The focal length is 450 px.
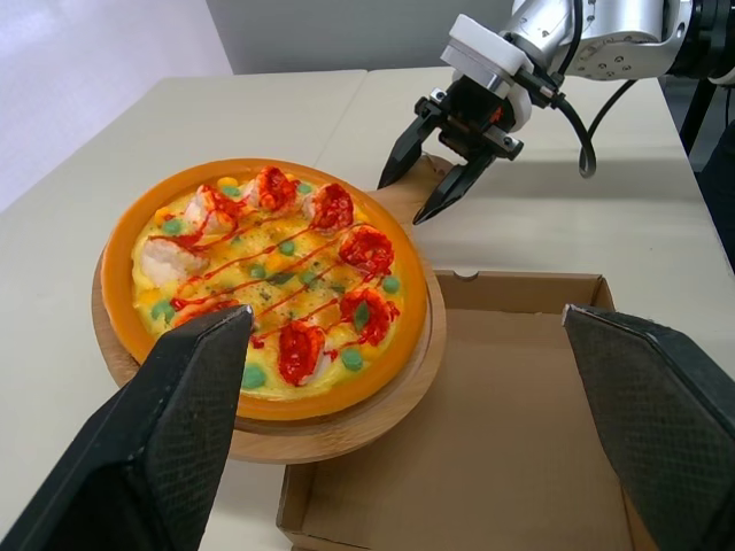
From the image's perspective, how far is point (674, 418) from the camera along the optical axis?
6.6cm

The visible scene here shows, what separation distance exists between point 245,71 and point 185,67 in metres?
0.112

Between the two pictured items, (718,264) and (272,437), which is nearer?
(272,437)

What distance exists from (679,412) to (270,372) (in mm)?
158

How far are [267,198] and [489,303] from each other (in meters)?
0.176

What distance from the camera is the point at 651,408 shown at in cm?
7.1

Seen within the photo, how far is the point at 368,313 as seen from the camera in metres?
0.219

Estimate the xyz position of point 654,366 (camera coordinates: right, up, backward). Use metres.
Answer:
(0.045, -0.014, -0.071)

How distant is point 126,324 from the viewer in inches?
7.86

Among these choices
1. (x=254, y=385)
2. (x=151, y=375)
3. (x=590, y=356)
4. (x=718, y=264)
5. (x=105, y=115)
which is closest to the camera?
(x=151, y=375)

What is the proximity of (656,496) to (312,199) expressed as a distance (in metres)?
0.217

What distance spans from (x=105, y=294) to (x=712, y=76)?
414mm

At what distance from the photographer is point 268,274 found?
8.95 inches

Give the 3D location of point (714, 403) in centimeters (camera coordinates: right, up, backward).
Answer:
(4.6, -1.7, -6.0)

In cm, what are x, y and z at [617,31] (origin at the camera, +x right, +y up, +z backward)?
(16.5, 16.3, -29.9)

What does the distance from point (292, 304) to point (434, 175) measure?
0.585 feet

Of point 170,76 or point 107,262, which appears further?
point 170,76

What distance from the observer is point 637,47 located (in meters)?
0.308

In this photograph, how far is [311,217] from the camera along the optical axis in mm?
254

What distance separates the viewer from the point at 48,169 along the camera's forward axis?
632 mm

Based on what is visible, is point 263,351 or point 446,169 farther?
point 446,169

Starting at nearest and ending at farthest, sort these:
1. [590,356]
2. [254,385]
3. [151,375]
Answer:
[151,375] → [590,356] → [254,385]

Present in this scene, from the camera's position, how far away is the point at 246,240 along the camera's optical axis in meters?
0.237
